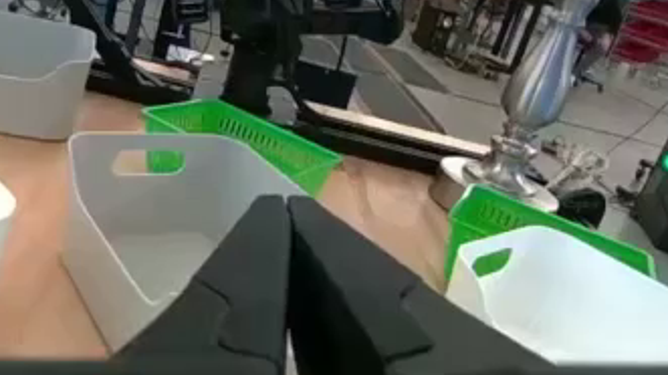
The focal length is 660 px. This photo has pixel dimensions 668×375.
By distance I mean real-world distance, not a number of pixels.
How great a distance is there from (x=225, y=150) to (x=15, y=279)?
179mm

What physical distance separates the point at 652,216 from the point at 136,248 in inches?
142.29

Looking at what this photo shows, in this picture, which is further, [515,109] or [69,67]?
[515,109]

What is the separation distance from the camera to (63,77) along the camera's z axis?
55.1cm

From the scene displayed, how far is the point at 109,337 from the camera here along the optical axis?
349 mm

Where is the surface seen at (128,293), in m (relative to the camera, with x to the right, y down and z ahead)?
(-0.106, 0.055, 0.326)

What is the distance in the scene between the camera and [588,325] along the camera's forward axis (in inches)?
18.96

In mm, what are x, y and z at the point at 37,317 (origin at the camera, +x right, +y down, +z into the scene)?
(-169, 75, 353)

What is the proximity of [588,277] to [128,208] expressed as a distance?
0.327 m

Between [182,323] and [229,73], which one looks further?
[229,73]

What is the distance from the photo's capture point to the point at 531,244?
498 millimetres

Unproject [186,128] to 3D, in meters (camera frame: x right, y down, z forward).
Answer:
(-0.145, -0.058, 0.620)

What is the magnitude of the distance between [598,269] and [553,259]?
30 mm

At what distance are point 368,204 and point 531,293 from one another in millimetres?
198

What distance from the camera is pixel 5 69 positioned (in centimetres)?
62.9

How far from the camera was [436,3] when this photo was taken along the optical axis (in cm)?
473.7

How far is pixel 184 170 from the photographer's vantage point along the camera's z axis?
18.90 inches

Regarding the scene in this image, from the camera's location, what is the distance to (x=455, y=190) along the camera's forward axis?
2.328 ft

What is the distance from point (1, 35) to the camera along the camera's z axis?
0.616 m

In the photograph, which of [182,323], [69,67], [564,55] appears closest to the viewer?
[182,323]

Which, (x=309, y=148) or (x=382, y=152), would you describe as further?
(x=382, y=152)

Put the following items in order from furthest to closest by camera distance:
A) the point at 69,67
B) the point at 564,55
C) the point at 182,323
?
the point at 564,55 > the point at 69,67 > the point at 182,323

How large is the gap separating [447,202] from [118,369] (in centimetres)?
68.7
